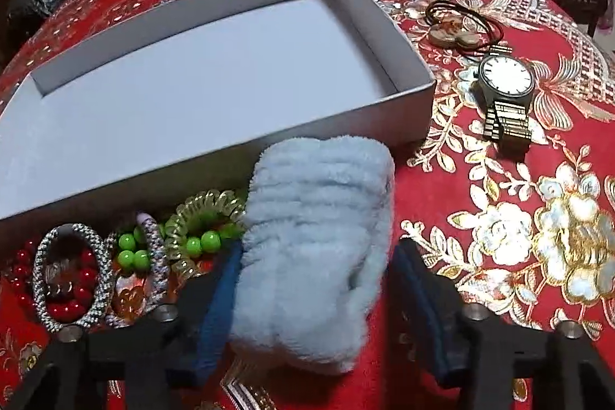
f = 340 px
width of the fluffy pale-blue scrunchie in scene: 4.9cm.
viewer distance to the white box: 21.9cm.
depth at the fluffy pale-blue scrunchie: 9.7cm.
